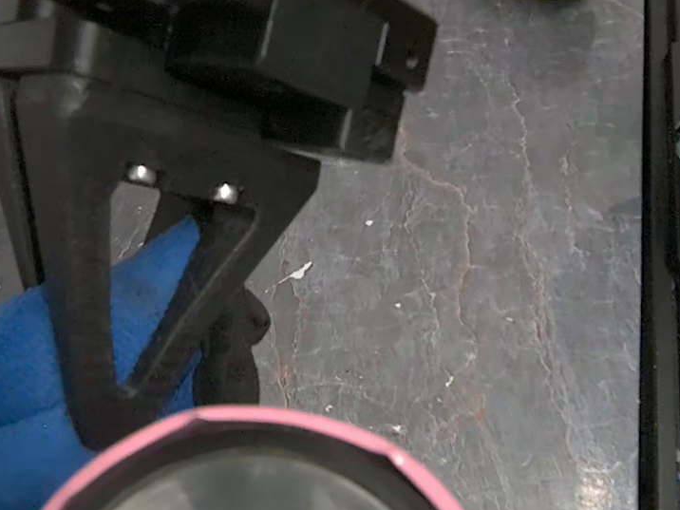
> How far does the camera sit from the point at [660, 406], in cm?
About 36.2 cm.
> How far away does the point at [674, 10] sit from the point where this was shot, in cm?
About 54.9 cm.
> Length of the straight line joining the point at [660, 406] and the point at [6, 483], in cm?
About 33.4 cm.
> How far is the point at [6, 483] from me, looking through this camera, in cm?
About 12.3 cm.
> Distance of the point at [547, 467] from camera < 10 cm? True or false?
False.
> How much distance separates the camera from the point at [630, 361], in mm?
About 370 mm.
